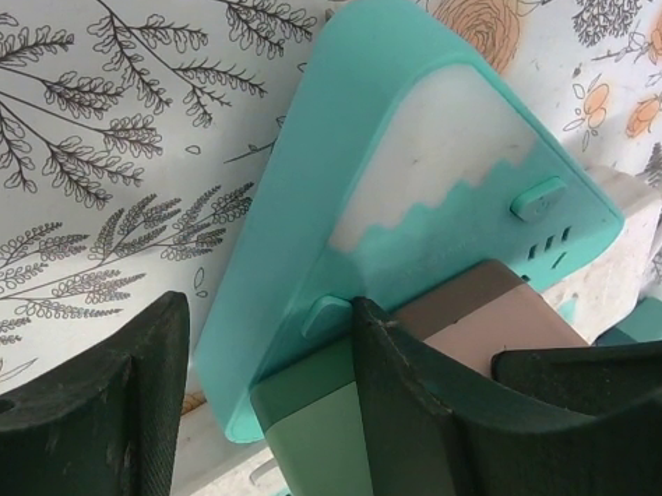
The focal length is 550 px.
[request] Scrolling through this picture from its upper end, which of the pink plug seen at (x=490, y=319) or the green plug seen at (x=331, y=460) do you come across first?
[reply] The pink plug.
[request] If the green plug seen at (x=331, y=460) tows the pink plug seen at (x=490, y=319) behind it, which way is the pair heading in the image, left or right?
[reply] Left.
[request] One person says the green plug seen at (x=331, y=460) is left of the pink plug seen at (x=490, y=319) in the camera view; another says right. Which word did the correct person use: left or right?
[reply] Left.
[request] Suppose the picture is drawn on a screen starting at its top row. Which shows up first, the pink plug seen at (x=490, y=319) or the green plug seen at (x=331, y=460)?
[reply] The pink plug.
